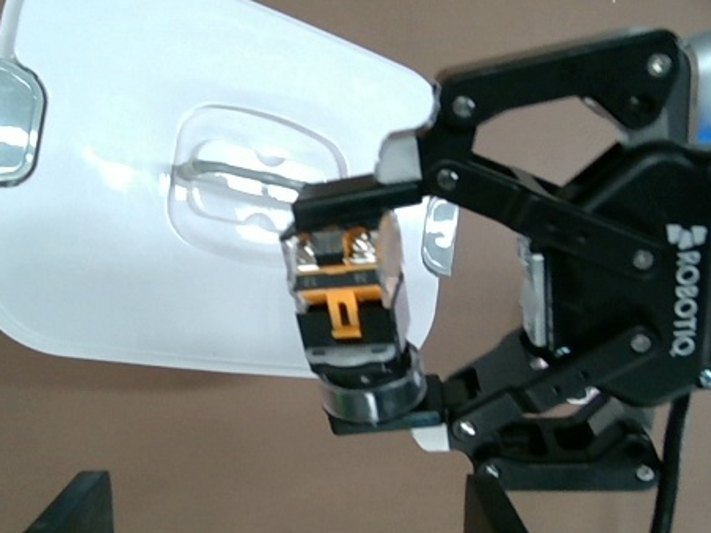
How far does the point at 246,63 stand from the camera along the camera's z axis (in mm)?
385

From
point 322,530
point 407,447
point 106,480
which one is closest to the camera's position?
point 106,480

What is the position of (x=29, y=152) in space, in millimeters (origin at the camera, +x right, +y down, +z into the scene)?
(-172, -60, 314)

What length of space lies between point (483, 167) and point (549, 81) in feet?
0.09

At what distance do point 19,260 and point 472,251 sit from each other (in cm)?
50.1

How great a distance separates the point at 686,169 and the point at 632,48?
0.04 m

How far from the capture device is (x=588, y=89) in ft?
0.56

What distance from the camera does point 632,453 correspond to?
214mm

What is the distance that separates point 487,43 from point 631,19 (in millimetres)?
281

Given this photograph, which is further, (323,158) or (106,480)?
(323,158)

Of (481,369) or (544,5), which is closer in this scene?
(481,369)

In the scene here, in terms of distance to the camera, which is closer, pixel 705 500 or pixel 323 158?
pixel 323 158

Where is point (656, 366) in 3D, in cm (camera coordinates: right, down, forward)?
(9.6, 3.2, 19.8)

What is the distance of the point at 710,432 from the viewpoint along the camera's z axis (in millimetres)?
999

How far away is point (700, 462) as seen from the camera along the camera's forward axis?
3.228ft

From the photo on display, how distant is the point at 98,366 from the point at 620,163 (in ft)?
1.40

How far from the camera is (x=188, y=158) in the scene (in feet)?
1.20

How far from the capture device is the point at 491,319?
2.379 ft

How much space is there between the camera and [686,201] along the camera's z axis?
0.18m

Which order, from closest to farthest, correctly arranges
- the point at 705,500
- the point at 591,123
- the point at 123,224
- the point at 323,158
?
the point at 123,224 → the point at 323,158 → the point at 591,123 → the point at 705,500

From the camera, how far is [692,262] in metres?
0.19

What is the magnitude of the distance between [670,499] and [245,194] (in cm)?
27.7

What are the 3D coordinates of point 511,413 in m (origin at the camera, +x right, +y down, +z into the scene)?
(0.052, 0.050, 0.207)
